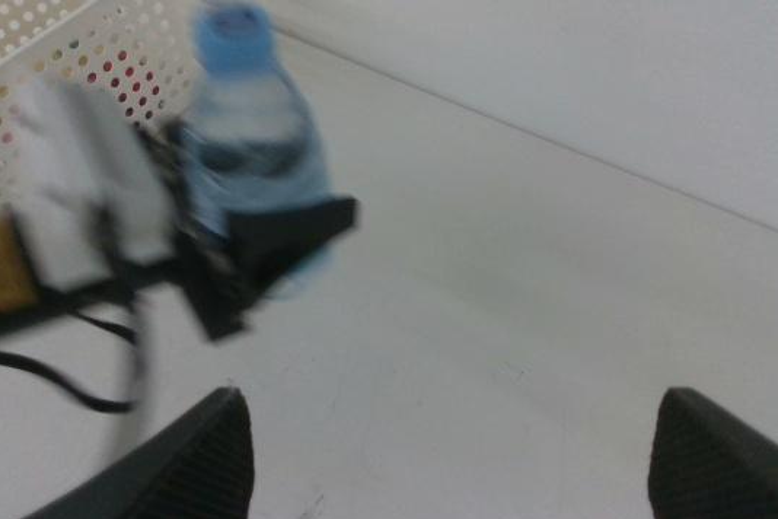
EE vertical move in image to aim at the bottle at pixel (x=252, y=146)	up
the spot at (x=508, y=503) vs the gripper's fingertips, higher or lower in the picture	lower
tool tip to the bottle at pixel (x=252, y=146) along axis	18.6cm
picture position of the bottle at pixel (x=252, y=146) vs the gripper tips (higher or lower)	higher
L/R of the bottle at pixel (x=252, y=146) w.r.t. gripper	left
